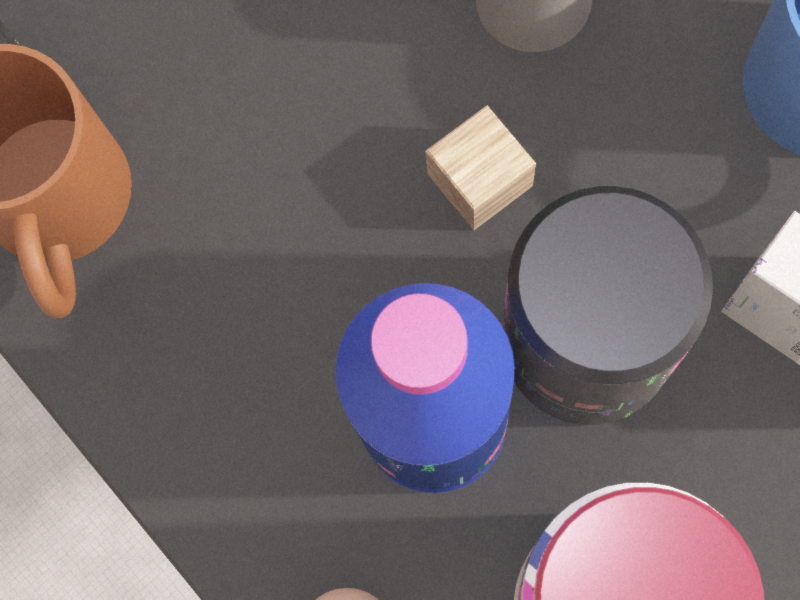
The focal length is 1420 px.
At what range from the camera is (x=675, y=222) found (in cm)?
51.6

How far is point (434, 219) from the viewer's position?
636mm

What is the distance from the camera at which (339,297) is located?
63.0 centimetres

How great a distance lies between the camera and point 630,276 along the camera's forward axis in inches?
20.17

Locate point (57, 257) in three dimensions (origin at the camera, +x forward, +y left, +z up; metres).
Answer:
(0.615, 0.148, 0.018)

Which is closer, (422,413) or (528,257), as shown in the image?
(422,413)

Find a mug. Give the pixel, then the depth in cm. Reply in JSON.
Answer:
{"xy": [71, 193], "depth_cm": 57.9}

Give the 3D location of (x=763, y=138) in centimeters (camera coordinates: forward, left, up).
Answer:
(63.7, -16.2, 7.2)

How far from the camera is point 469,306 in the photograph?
1.620ft

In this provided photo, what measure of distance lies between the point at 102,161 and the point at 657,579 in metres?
0.290

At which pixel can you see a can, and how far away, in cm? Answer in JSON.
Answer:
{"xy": [603, 302], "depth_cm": 51.1}

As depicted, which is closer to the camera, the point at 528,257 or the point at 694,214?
the point at 528,257

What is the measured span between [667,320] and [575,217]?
1.97 inches

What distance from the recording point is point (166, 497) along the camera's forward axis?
0.613 m

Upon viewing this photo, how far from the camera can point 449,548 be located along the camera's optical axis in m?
0.602

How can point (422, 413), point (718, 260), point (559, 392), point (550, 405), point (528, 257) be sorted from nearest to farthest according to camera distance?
point (422, 413) < point (528, 257) < point (559, 392) < point (550, 405) < point (718, 260)

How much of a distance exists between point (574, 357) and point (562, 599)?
0.298 feet

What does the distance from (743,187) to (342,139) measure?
18.1cm

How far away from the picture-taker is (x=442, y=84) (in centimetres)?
65.0
